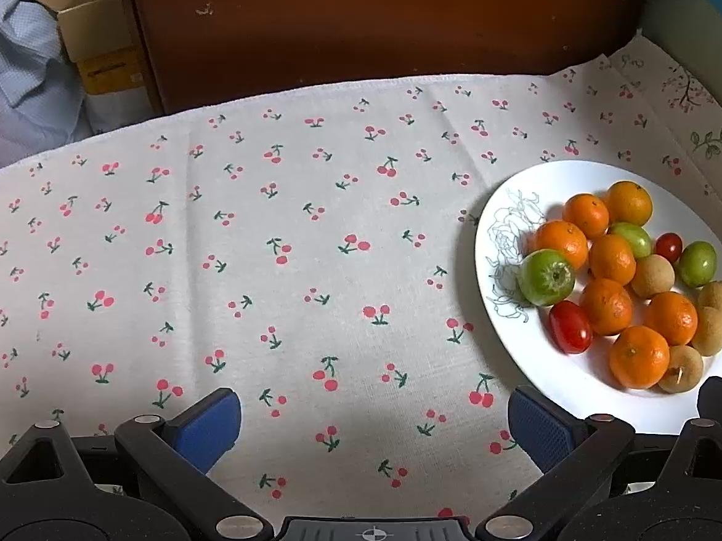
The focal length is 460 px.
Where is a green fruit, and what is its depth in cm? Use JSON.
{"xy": [547, 277], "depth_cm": 21.9}
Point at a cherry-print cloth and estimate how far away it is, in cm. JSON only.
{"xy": [280, 247], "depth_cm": 26.2}
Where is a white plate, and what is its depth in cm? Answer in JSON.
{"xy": [581, 383], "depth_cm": 21.3}
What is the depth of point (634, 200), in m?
0.265
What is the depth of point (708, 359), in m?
0.226
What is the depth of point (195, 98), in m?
0.381
